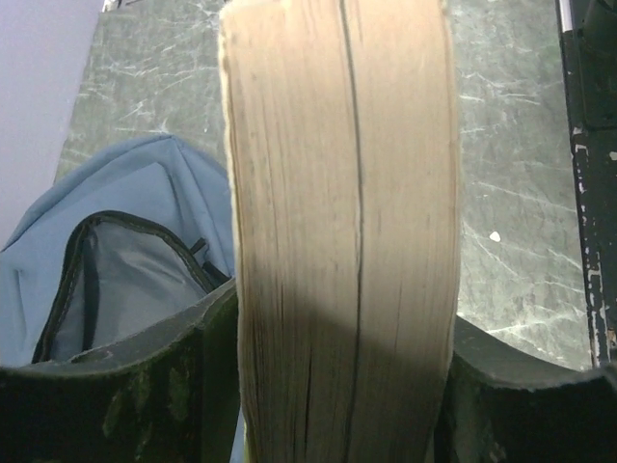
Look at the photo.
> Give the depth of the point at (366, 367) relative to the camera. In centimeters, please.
8.6
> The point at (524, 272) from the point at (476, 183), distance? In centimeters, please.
9.9
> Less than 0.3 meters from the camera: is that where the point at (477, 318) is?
No.
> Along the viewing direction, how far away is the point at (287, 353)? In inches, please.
3.4
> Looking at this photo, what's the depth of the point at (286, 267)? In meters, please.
0.082
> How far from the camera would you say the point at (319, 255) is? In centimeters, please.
8.1
